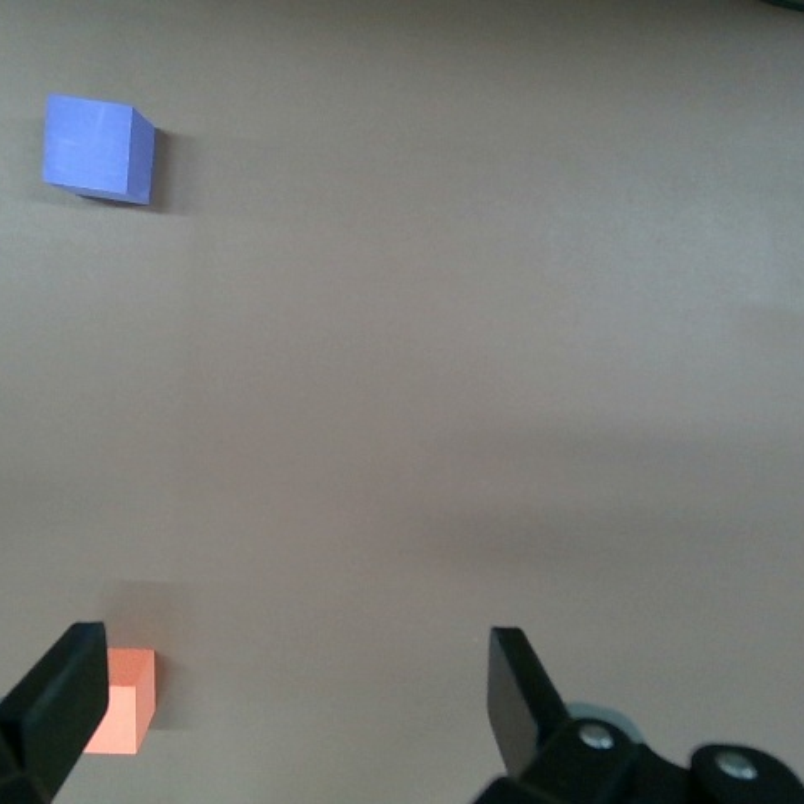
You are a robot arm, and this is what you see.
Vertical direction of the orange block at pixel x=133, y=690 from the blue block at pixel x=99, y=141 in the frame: down
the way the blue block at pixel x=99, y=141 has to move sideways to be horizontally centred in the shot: right.
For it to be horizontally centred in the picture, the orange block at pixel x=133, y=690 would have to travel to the right.
